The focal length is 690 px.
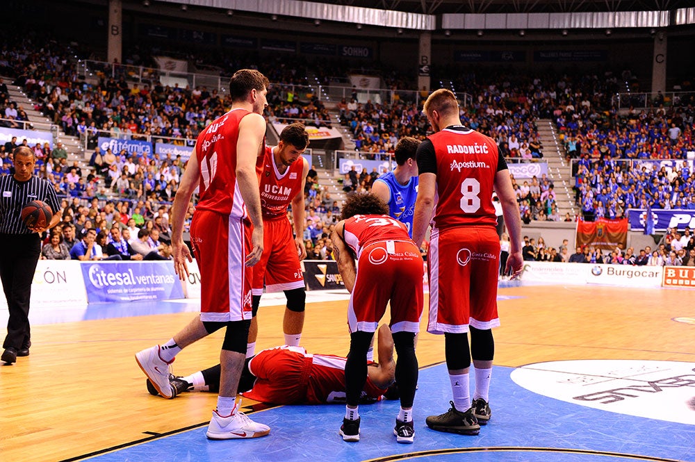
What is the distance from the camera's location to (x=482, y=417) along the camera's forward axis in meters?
4.89

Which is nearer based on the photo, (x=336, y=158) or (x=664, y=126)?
(x=336, y=158)

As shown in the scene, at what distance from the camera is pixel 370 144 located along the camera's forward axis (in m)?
31.6

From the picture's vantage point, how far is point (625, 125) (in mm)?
33375

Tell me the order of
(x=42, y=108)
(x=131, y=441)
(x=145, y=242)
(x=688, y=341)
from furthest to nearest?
(x=42, y=108), (x=145, y=242), (x=688, y=341), (x=131, y=441)

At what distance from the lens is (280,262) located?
6223 mm

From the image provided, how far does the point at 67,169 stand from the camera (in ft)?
64.4

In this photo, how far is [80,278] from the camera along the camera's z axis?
41.8 feet

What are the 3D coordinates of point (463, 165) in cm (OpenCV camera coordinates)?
(80, -45, 477)

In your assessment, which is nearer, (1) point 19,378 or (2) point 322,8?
(1) point 19,378

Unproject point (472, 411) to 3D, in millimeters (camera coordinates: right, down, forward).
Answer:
(861, 1240, 4750)

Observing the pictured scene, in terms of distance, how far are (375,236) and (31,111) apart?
24.3 m

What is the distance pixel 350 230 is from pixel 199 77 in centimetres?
2760

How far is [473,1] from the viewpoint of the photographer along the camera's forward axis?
36.2 meters

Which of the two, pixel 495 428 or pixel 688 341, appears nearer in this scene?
pixel 495 428

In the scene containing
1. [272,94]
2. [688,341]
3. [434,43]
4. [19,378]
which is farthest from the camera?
[434,43]

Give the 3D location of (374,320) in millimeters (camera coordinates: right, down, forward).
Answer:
(172, 576, 4445)

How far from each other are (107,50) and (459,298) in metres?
32.8

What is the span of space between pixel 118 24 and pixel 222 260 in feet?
102

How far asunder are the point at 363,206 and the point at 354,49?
3686 centimetres

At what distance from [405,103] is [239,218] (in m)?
30.0

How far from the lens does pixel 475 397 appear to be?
16.4 ft

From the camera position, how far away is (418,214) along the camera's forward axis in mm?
4672
